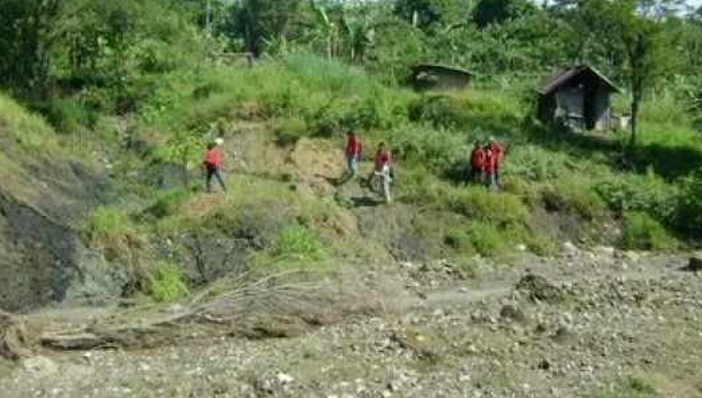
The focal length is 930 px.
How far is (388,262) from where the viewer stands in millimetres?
18216

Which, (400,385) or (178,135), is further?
(178,135)

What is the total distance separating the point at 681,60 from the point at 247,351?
20839mm

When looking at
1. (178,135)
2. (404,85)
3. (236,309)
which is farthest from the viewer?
(404,85)

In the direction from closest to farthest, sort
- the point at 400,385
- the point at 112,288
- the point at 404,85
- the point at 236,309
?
the point at 400,385 → the point at 236,309 → the point at 112,288 → the point at 404,85

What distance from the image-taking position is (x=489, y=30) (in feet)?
137

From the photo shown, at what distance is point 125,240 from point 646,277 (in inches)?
359

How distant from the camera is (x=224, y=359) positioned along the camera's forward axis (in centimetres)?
1062

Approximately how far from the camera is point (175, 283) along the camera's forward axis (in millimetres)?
15159

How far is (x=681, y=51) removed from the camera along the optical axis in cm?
2857

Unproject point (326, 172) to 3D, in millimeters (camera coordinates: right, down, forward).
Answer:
(-574, -638, 21988)

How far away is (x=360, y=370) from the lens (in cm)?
1000

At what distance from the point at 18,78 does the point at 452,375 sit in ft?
57.3

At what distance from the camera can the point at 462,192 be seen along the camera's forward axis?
68.8 ft

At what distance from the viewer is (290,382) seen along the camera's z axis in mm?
9588

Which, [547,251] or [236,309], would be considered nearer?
[236,309]

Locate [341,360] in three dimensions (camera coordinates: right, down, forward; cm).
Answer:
(-10, 179, 1028)

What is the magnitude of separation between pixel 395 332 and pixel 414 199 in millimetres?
10099

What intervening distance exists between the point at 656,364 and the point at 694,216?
1238 centimetres

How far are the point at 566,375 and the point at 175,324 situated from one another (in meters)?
4.72

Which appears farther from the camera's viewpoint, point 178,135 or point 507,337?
point 178,135

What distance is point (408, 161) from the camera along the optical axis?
2288 cm

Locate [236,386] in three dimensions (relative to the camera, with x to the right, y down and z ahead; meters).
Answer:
(-1.17, 1.92, 9.54)
